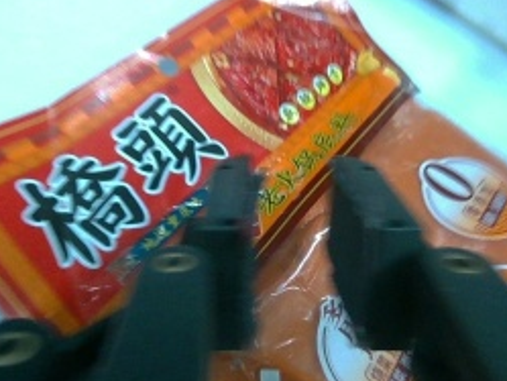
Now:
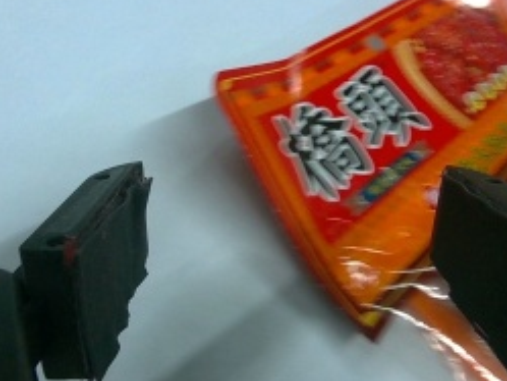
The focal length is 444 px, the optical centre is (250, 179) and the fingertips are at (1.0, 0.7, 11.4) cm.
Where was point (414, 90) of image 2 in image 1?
[211, 115]
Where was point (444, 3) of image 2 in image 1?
[258, 5]
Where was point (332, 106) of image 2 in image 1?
[104, 153]
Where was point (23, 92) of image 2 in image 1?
out of view
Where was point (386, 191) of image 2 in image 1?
[161, 243]
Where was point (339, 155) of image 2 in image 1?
[106, 211]
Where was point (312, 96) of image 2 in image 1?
[78, 146]
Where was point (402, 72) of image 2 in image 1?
[199, 95]
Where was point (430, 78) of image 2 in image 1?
[233, 96]
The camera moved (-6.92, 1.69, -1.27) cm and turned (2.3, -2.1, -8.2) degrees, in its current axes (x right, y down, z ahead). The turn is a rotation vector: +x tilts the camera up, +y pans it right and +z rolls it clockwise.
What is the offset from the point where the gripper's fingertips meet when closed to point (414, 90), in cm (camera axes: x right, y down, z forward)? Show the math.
In image 1: (211, 115)
Lens distortion: small
With the camera's turn undone = (211, 115) rotated by (-2.3, 2.1, 8.2) degrees = (236, 129)
Parallax in x = 236 - 414 = -178 px
Pixels from centre = 236 - 250 = -14 px
Depth = (focal length * move right - pixels from centre * move ahead) / parallax = (444 * (-6.92) - (-14) * (-1.27)) / (-178) = (-3072.48 - 17.78) / (-178) = -3090.26 / (-178) = 17.4 cm
Right of the camera = (x - centre x) * depth / focal length = (414 - 250) * 17.4 / 444 = 6.4 cm
Down from the camera = (y - centre y) * depth / focal length = (90 - 179) * 17.4 / 444 = -3.5 cm
Offset = (right, down, depth) - fingertips = (6.4, -3.5, 17.4) - (1.0, 0.7, 11.4) = (5.4, -4.2, 6.0) cm
Between the fingers? no
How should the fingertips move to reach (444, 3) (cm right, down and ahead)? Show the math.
In image 1: (258, 5)
Lens distortion: small
With the camera's turn undone = (258, 5) rotated by (-2.3, 2.1, 8.2) degrees = (297, 29)
Parallax in x = 297 - 444 = -147 px
Pixels from centre = 297 - 250 = 47 px
Depth = (focal length * move right - pixels from centre * move ahead) / parallax = (444 * (-6.92) - 47 * (-1.27)) / (-147) = (-3072.48 - (-59.69)) / (-147) = -3012.79 / (-147) = 20.5 cm
Right of the camera = (x - centre x) * depth / focal length = (444 - 250) * 20.5 / 444 = 9.0 cm
Down from the camera = (y - centre y) * depth / focal length = (3 - 179) * 20.5 / 444 = -8.1 cm
Offset = (right, down, depth) - fingertips = (9.0, -8.1, 20.5) - (1.0, 0.7, 11.4) = (8.0, -8.8, 9.1) cm
Between the fingers? no
